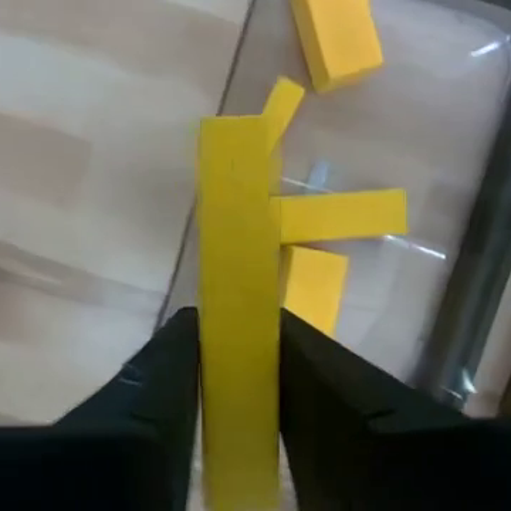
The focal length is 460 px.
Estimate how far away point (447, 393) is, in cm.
26.8
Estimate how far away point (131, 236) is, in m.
0.274
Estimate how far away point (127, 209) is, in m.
0.273
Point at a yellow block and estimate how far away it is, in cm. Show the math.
Location: (337, 30)
Edge pixels: (302, 47), (375, 27)
Span in the image = √((375 - 302)² + (47 - 27)²) = 76 px
Real span ≈ 3.7 cm
Depth = focal length · real span / span in the image = 460 · 3.7 / 76 = 22.4 cm
